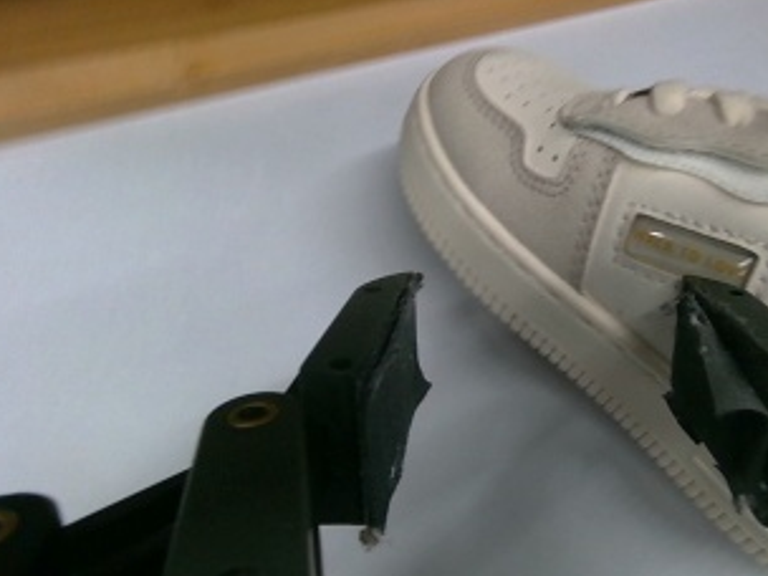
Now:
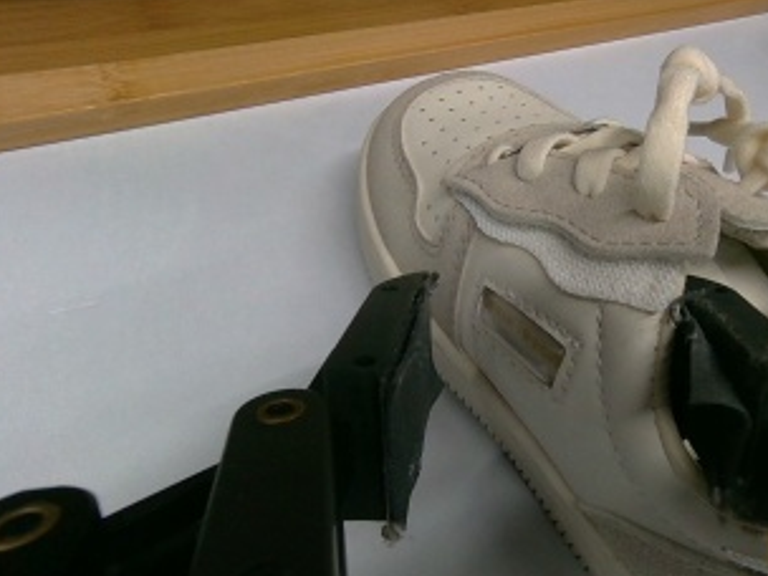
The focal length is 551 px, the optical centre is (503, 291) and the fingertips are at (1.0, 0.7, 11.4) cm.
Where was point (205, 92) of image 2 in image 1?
[264, 66]
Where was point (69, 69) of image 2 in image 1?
[146, 48]
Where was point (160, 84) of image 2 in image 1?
[224, 60]
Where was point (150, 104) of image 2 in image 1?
[216, 79]
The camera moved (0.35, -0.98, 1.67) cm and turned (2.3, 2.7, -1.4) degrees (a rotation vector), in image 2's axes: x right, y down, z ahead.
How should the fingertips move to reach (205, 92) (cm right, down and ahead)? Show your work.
Same point in image 1: (264, 66)
Lens distortion: small
With the camera's turn undone = (264, 66) rotated by (-2.3, -2.7, 1.4) degrees = (242, 81)
Disparity in x = 242 − 205 = 37 px
Pixels from centre = 242 − 503 = -261 px
Depth = (focal length × move right − pixels from centre × move ahead) ÷ disparity = (551 × 0.35 − (-261) × 1.67) ÷ 37 = (192.85 − (-435.87)) ÷ 37 = 628.72 ÷ 37 = 17.0 cm
Right of the camera = (x − centre x) × depth ÷ focal length = (205 − 503) × 17.0 ÷ 551 = -9.2 cm
Down from the camera = (y − centre y) × depth ÷ focal length = (92 − 291) × 17.0 ÷ 551 = -6.1 cm
Offset = (right, down, depth) − fingertips = (-9.2, -6.1, 17.0) − (1.0, 0.7, 11.4) = (-10.2, -6.8, 5.6) cm
If I closed now, would that point be between the fingertips? no
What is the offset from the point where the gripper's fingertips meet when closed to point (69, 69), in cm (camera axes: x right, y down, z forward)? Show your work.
Same point in image 1: (146, 48)
Lens distortion: small
With the camera's turn undone = (146, 48) rotated by (-2.3, -2.7, 1.4) degrees = (121, 58)
Disparity in x = 121 − 69 = 52 px
Pixels from centre = 121 − 503 = -382 px
Depth = (focal length × move right − pixels from centre × move ahead) ÷ disparity = (551 × 0.35 − (-382) × 1.67) ÷ 52 = (192.85 − (-637.94)) ÷ 52 = 830.79 ÷ 52 = 16.0 cm
Right of the camera ≈ -12.8 cm
Down from the camera ≈ -6.5 cm
Offset = (right, down, depth) − fingertips = (-12.8, -6.5, 16.0) − (1.0, 0.7, 11.4) = (-13.8, -7.2, 4.6) cm
If I closed now, would that point be between the fingertips? no
